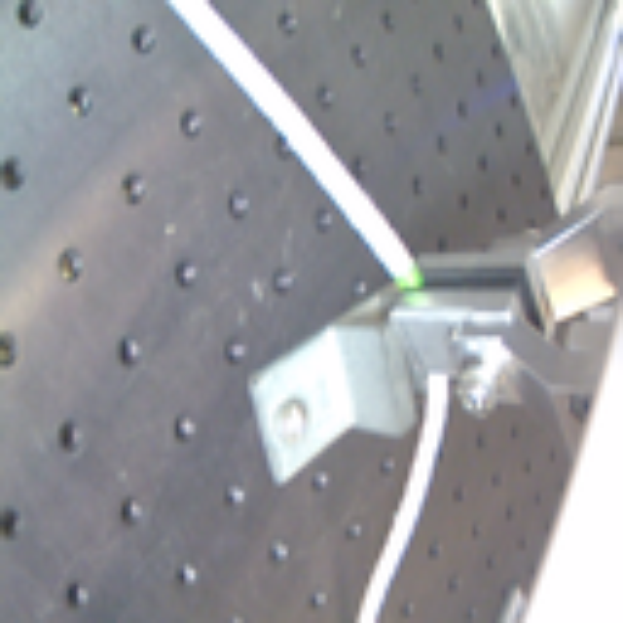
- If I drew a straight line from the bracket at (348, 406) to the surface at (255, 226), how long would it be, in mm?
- 57 mm
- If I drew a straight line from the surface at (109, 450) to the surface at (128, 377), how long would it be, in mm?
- 16 mm
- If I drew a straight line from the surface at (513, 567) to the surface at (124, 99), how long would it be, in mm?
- 260 mm
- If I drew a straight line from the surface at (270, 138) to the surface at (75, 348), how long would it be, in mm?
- 78 mm
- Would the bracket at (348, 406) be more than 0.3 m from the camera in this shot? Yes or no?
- No
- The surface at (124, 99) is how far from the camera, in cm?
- 13.1 cm
